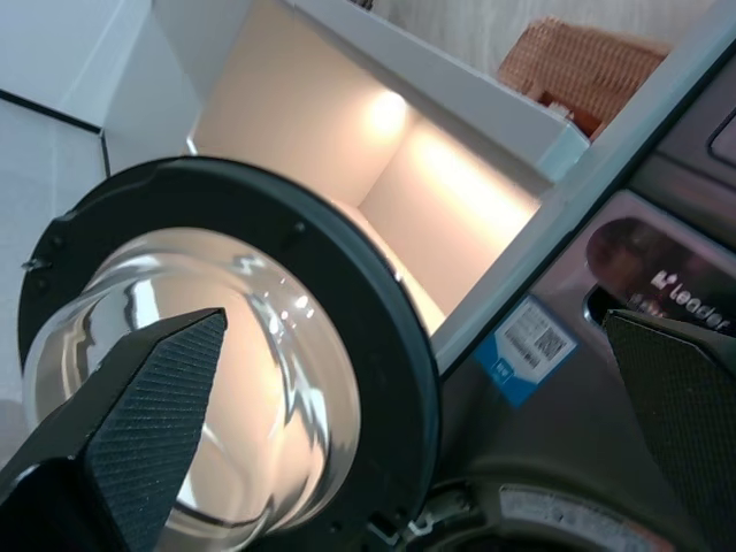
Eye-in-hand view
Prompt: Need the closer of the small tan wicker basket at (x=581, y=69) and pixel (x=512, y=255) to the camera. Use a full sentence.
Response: Of the two, the small tan wicker basket at (x=581, y=69) and pixel (x=512, y=255), the one nearest the camera is pixel (x=512, y=255).

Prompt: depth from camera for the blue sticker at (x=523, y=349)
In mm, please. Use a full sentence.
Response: From the lens, the blue sticker at (x=523, y=349) is about 370 mm away.

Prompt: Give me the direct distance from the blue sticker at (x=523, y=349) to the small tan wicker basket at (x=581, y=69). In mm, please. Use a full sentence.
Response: The estimated distance from the small tan wicker basket at (x=581, y=69) to the blue sticker at (x=523, y=349) is 380 mm.

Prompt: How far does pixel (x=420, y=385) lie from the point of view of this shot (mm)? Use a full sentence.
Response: Seen from the camera, pixel (x=420, y=385) lies at a depth of 341 mm.

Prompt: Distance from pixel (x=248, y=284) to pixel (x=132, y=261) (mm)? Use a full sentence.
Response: Measured in 3D, the distance from pixel (x=132, y=261) to pixel (x=248, y=284) is 105 mm.

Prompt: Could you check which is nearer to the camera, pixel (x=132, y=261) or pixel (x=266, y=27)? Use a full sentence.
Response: Comparing pixel (x=132, y=261) and pixel (x=266, y=27), the smaller distance from the camera belongs to pixel (x=132, y=261).

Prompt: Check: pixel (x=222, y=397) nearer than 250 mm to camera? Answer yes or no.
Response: no

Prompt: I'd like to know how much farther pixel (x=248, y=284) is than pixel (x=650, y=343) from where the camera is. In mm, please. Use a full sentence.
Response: Along the optical axis, pixel (x=248, y=284) is offset behind pixel (x=650, y=343) by 259 mm.

